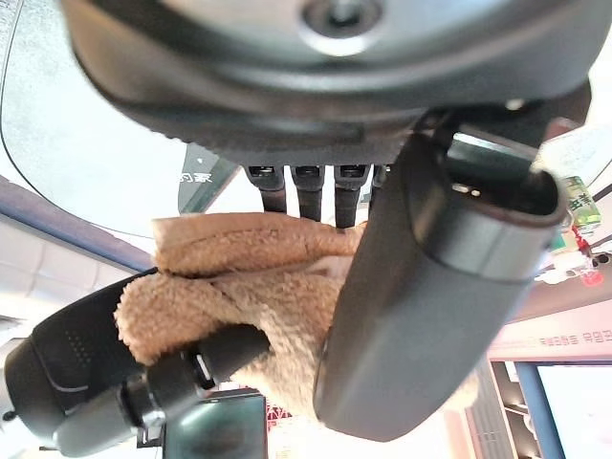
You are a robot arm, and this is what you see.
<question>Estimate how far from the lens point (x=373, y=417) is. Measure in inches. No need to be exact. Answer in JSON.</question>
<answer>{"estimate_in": 3}</answer>
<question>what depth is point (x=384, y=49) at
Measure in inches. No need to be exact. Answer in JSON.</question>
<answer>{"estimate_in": 2}</answer>
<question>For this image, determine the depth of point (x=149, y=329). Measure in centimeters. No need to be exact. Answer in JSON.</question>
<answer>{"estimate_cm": 13}</answer>
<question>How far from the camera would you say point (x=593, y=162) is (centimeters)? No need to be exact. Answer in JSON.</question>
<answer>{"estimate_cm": 58}</answer>
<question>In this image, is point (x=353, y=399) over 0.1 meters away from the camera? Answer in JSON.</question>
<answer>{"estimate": false}</answer>
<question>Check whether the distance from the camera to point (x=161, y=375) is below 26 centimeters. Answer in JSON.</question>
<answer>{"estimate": true}</answer>
